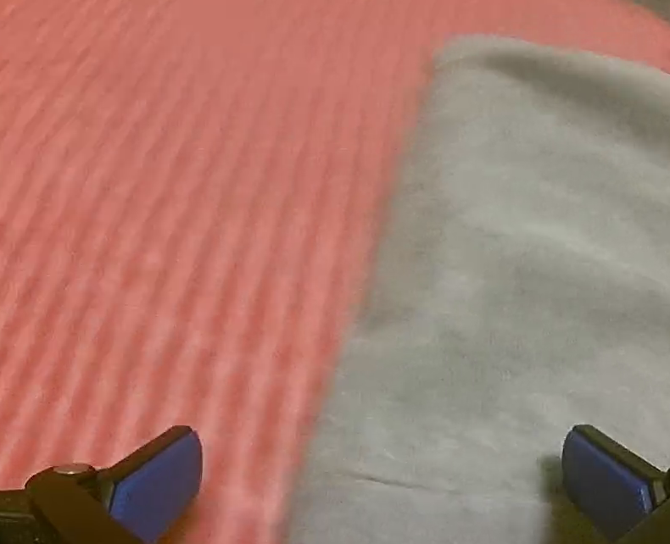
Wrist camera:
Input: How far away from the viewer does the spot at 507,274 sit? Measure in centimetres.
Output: 19.0 cm.
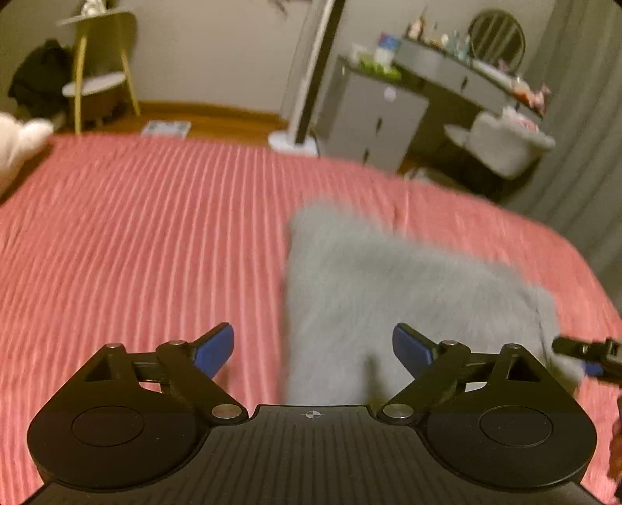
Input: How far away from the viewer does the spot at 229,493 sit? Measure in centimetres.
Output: 3.7 cm.
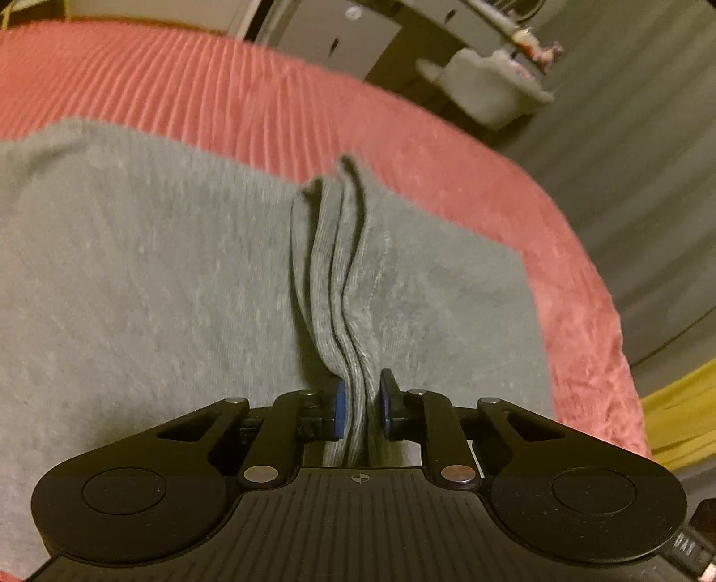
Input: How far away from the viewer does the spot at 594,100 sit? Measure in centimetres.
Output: 111.6 cm.
